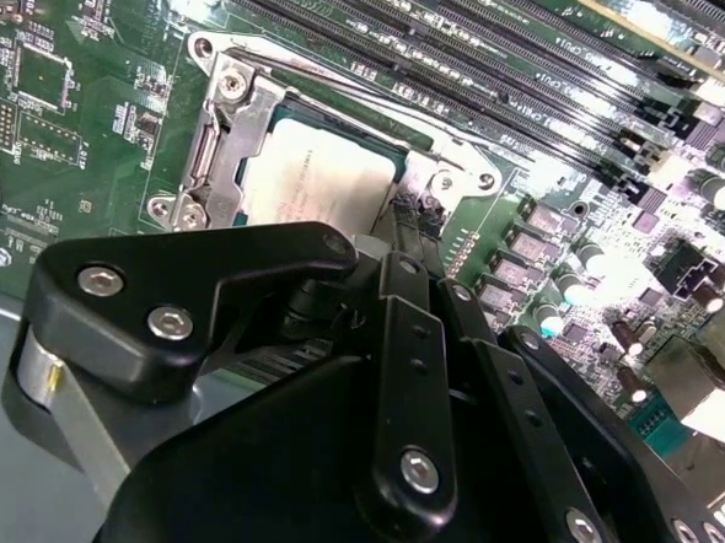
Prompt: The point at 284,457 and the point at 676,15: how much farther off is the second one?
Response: The point at 676,15 is farther from the camera than the point at 284,457 by 0.063 m.

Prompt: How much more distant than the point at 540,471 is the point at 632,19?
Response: The additional distance from the camera to the point at 632,19, beyond the point at 540,471, is 0.057 m.

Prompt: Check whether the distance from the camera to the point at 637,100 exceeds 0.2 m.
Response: nope

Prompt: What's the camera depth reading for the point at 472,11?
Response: Along the camera's viewing axis, the point at 472,11 is 0.130 m out.

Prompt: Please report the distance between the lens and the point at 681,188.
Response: The point at 681,188 has a depth from the camera of 0.150 m.

